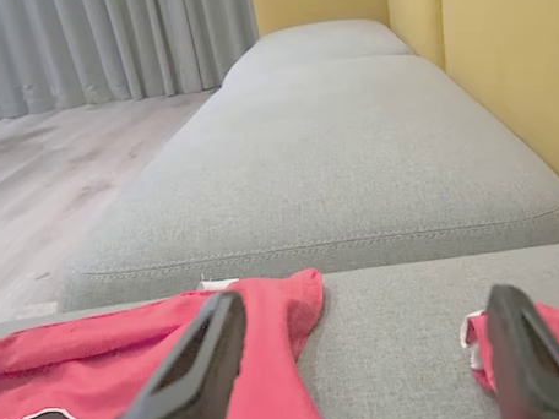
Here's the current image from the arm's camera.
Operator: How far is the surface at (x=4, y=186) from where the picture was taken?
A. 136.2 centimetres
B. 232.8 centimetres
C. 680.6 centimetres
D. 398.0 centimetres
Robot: B.
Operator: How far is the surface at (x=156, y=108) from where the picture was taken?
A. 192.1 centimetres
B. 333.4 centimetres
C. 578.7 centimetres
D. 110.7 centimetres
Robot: B.
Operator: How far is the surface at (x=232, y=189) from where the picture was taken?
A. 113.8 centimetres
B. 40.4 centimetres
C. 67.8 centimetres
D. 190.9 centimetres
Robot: C.
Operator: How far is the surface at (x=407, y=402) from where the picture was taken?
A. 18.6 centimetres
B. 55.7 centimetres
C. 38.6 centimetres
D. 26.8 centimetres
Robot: D.
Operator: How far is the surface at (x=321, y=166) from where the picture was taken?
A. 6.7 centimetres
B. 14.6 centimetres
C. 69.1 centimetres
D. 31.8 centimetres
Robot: C.
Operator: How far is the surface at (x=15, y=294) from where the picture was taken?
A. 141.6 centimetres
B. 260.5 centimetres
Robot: A.
